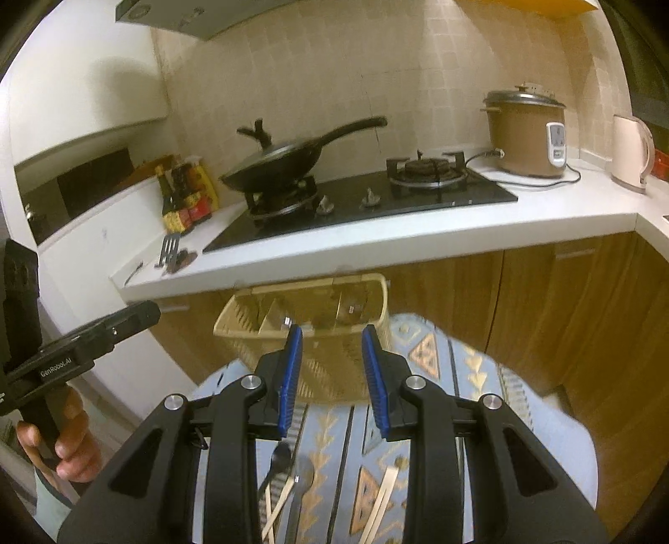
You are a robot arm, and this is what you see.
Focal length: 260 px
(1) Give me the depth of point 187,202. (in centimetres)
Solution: 81.1 cm
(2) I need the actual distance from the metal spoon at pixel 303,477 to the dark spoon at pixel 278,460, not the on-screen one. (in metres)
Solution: 0.040 m
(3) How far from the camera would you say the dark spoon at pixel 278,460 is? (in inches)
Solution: 9.7 in
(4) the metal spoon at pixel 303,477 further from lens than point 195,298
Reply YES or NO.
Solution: NO
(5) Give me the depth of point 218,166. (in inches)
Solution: 37.1 in
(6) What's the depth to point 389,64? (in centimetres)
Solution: 66.5 cm
